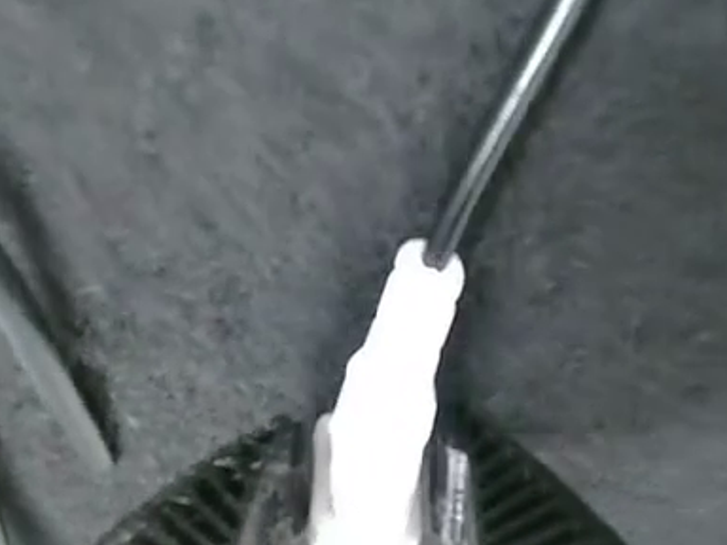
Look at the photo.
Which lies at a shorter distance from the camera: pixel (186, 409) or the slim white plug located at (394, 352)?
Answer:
The slim white plug located at (394, 352)
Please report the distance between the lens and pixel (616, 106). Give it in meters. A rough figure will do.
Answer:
About 0.09 m
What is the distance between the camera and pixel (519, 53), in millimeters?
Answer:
About 87 mm
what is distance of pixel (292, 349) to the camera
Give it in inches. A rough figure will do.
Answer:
About 4 in
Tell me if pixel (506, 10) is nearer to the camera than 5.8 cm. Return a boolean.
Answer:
False
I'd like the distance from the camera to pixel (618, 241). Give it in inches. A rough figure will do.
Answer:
About 4 in
